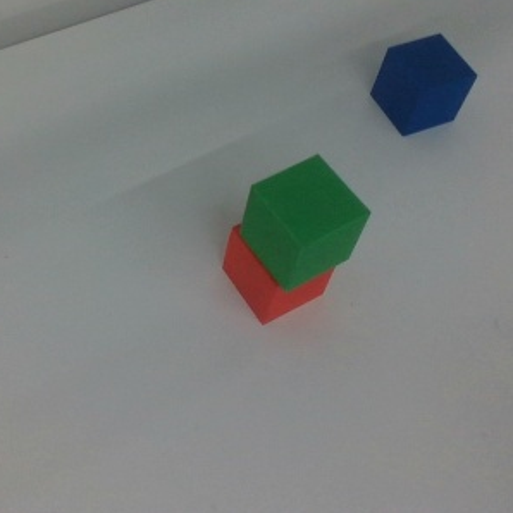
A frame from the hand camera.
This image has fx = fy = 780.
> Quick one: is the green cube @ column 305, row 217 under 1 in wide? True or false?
false
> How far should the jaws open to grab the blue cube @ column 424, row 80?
about 2.6 in
